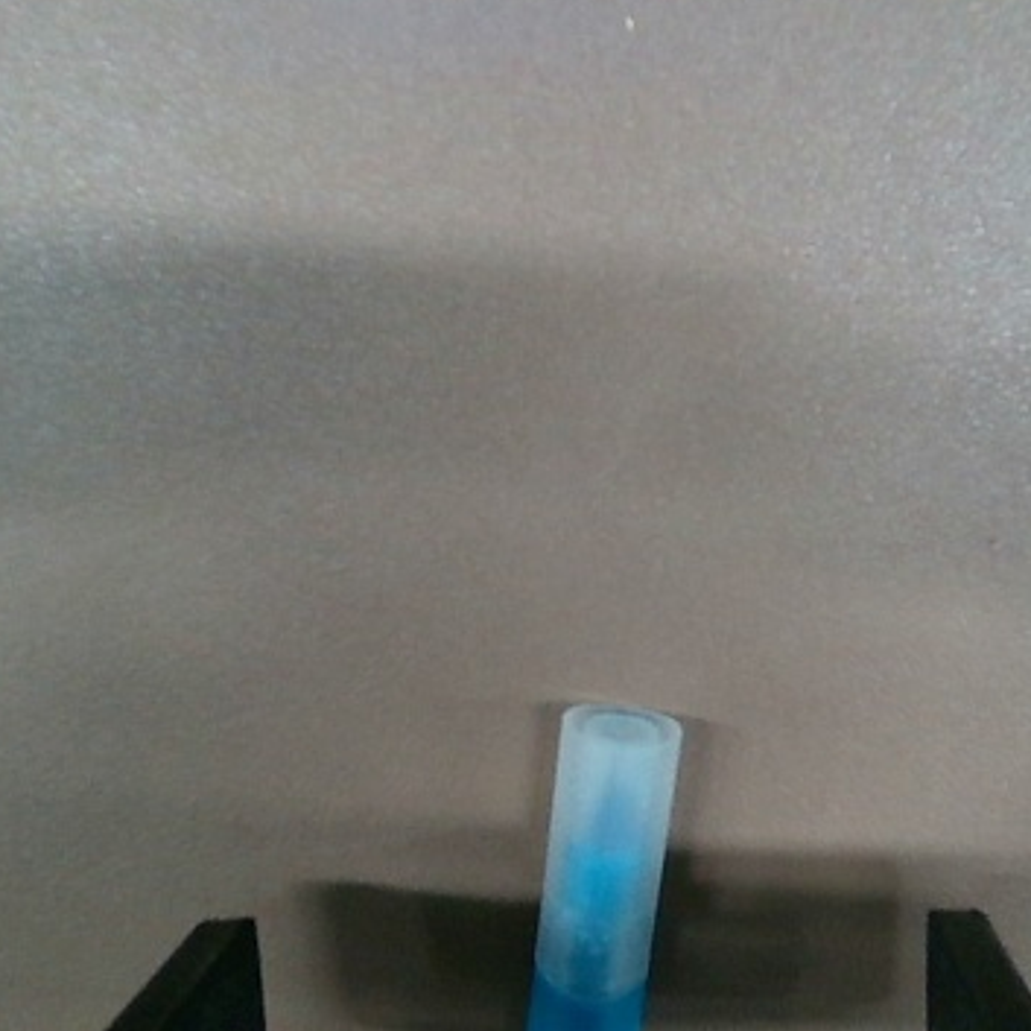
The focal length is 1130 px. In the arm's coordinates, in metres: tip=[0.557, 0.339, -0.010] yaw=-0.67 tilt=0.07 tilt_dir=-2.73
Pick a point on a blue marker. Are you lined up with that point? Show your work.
Blue marker: pixel (591, 938)
Spot straight below the gripper: (595, 933)
Error right in the image ≈ 0.001 m
Error up in the image ≈ 0.008 m
Image right, in the arm's axes = (cos(yaw), sin(yaw)) = (cos(-0.67), sin(-0.67)) = (0.784, -0.621)
Image up, in the arm's axes = (-sin(yaw), cos(yaw)) = (0.621, 0.784)
Move = error right × image right + error up × image up = 0.001 × (0.784, -0.621) + 0.008 × (0.621, 0.784) = (0.006, 0.006) m
Target = tip + move = (0.557, 0.339) + (0.006, 0.006) = (0.563, 0.345) m
Distance to move = √(0.006² + 0.006²) = 0.008 m
Lined up (within 0.02 m)? 0.008 < 0.02, so yes
